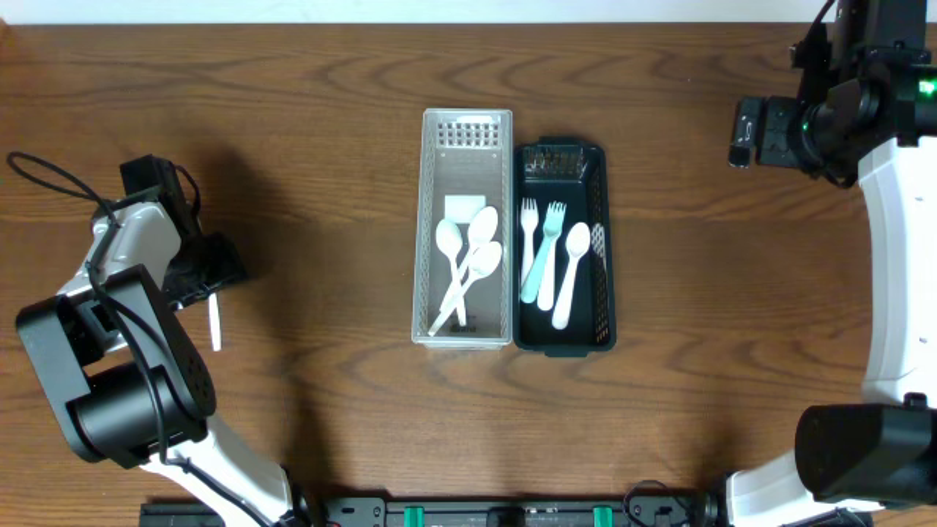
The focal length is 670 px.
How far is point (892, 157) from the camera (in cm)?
44.8
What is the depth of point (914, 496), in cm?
45.9
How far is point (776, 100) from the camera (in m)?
0.633
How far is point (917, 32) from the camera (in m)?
0.504
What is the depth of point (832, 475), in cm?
45.6
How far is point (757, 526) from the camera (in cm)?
63.5
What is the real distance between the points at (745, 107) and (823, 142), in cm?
10.6
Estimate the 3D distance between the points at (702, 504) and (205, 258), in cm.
62.6
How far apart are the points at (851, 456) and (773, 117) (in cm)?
33.3
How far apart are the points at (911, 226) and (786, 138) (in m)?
0.220
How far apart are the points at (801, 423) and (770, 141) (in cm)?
27.2
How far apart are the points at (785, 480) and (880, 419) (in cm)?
18.7
